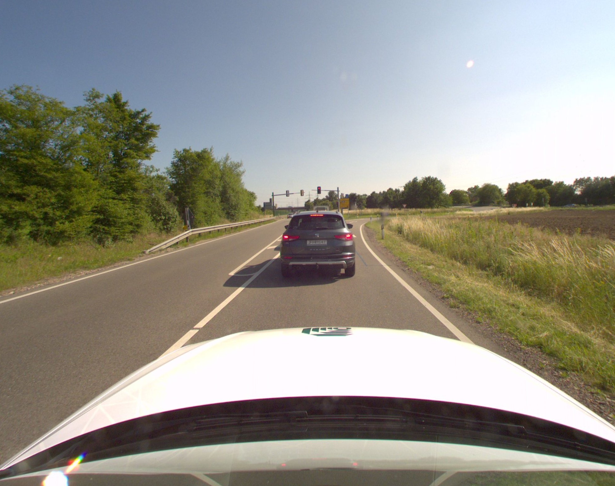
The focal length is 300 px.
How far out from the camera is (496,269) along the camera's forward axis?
7.71 meters

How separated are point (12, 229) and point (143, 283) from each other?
7.29 m

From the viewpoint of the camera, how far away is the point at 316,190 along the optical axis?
2244 inches

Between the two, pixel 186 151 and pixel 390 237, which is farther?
pixel 186 151

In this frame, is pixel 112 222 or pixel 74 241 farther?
pixel 112 222

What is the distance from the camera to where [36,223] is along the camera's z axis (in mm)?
11596

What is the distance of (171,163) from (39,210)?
12.9 m

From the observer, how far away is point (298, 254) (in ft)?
22.5

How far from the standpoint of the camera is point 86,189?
12662 mm

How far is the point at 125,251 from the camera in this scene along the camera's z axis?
14117mm

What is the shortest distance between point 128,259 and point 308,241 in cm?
795

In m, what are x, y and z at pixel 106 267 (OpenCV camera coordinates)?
(-6.46, 0.72, 10.20)

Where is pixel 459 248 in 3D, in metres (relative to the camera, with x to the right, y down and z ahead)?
(5.34, 0.17, 10.41)

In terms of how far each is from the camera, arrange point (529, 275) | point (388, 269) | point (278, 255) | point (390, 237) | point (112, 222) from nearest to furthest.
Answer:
point (529, 275) < point (388, 269) < point (278, 255) < point (112, 222) < point (390, 237)

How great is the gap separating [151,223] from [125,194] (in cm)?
351

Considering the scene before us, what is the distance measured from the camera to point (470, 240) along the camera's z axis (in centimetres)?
1035

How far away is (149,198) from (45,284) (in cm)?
1024

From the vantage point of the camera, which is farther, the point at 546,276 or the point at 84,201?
the point at 84,201

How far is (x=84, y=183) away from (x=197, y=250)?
5.29m

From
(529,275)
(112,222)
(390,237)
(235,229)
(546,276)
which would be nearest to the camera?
(546,276)

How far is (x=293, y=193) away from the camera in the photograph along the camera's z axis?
68.0m

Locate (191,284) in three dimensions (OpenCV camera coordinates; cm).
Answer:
(-255, 88, 697)

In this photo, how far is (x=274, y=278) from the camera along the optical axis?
7.25m
